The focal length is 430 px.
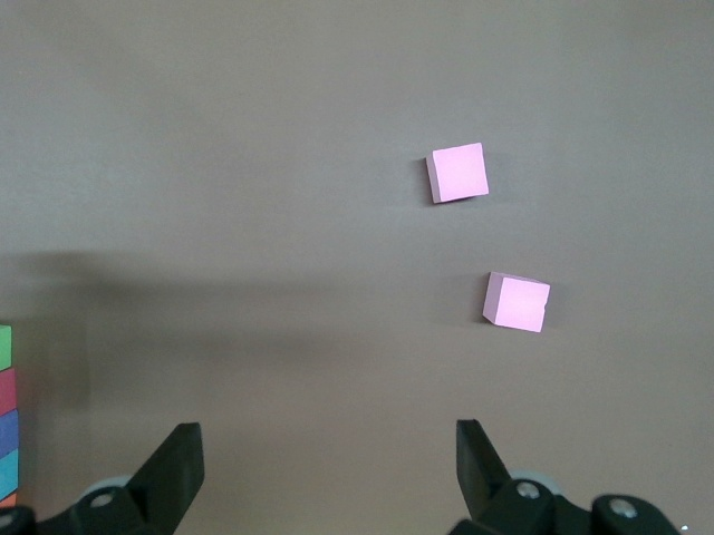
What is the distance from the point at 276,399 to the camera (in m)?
0.619

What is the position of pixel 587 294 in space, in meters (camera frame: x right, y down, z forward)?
(0.317, 0.036, 0.597)

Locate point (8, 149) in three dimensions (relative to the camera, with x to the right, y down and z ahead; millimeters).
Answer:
(-481, -164, 586)

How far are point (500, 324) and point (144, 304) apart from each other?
0.487 m

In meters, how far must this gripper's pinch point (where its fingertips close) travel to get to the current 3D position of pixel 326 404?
0.476

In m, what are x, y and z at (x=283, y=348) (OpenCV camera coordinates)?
(-0.107, 0.112, 0.611)

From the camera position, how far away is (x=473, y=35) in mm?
561

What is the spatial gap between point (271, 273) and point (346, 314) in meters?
0.119

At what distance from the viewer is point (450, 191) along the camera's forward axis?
53.1 centimetres

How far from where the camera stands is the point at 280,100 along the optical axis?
0.573 m

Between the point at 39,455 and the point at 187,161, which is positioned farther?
the point at 39,455

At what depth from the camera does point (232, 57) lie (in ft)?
1.863

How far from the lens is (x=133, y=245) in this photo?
0.598 m

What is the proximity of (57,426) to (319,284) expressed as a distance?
443 mm

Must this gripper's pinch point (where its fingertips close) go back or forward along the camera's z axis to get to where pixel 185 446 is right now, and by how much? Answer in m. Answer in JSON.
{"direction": "back", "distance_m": 0.028}

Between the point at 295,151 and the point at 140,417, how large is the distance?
1.459 feet

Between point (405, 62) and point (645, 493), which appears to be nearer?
point (405, 62)

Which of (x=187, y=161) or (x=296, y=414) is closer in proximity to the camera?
(x=187, y=161)

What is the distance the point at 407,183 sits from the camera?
0.583 meters

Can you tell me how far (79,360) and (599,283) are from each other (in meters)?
0.746

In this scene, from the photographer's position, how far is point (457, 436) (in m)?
0.165

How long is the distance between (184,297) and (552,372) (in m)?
0.531

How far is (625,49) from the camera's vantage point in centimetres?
56.2

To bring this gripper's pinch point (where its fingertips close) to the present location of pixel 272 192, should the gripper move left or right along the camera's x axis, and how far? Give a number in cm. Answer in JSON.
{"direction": "left", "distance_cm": 10.7}

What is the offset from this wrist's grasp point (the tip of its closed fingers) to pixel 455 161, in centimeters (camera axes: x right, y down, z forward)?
(12.8, -19.2, 36.4)
